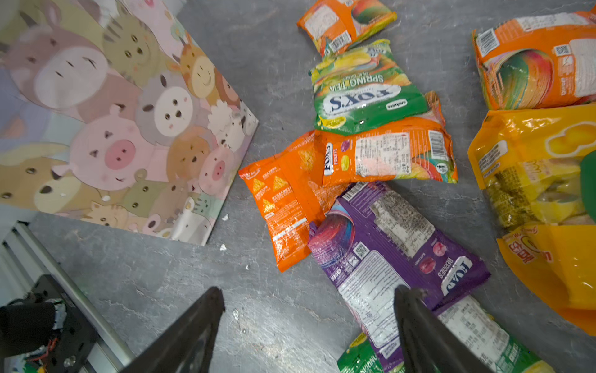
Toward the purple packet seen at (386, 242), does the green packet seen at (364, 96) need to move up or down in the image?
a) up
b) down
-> b
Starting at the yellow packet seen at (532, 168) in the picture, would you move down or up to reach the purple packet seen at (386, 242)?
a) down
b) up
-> a
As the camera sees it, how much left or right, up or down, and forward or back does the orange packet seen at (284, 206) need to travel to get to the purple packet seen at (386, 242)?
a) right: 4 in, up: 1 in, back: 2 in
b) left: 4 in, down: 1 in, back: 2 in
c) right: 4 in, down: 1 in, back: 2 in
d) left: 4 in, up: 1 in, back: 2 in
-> c
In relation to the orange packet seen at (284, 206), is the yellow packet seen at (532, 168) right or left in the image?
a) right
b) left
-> a
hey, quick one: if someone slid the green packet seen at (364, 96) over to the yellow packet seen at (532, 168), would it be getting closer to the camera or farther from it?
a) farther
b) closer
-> b
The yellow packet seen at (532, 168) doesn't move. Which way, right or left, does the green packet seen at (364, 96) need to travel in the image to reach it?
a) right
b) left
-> a
